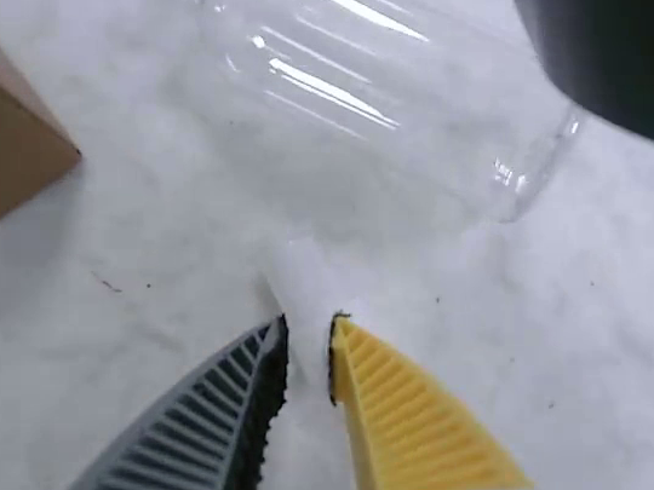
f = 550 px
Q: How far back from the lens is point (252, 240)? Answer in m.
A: 0.166 m
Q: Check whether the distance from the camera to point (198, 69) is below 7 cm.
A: Nope
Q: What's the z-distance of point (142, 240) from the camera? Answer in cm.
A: 16.5 cm
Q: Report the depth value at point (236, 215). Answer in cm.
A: 16.8 cm
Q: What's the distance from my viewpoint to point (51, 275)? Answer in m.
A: 0.162 m
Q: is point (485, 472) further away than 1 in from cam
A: Yep
